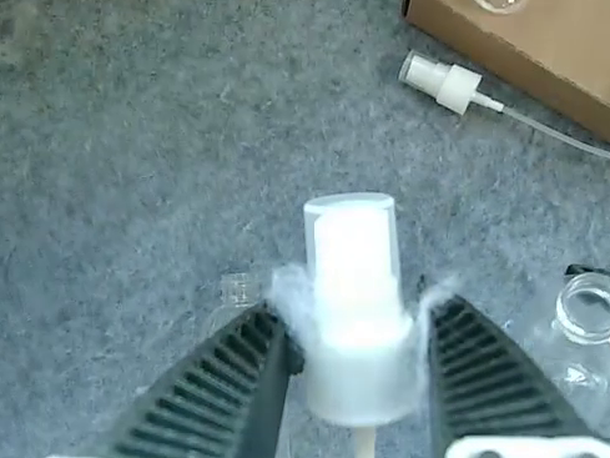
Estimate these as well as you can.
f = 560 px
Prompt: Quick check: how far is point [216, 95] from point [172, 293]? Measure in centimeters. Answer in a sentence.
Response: Taking depth into account, point [216, 95] and point [172, 293] are 11.2 cm apart.

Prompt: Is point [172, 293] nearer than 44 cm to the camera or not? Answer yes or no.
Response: yes

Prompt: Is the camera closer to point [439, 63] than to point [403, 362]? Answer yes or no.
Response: no

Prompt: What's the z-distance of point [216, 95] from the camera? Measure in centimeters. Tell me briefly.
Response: Point [216, 95] has a depth from the camera of 31.8 cm.

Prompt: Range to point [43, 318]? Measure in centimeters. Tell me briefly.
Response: Point [43, 318] lies at roughly 31.1 cm from the camera.

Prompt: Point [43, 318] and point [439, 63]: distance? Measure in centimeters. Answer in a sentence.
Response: In the real scene, point [43, 318] and point [439, 63] are separated by 25.1 cm, point to point.

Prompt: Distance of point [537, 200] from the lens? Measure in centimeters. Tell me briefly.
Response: Looking through the camera, point [537, 200] is about 29.6 cm away.

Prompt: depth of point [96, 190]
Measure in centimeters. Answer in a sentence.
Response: The distance from the camera to point [96, 190] comes out to 31.8 cm.

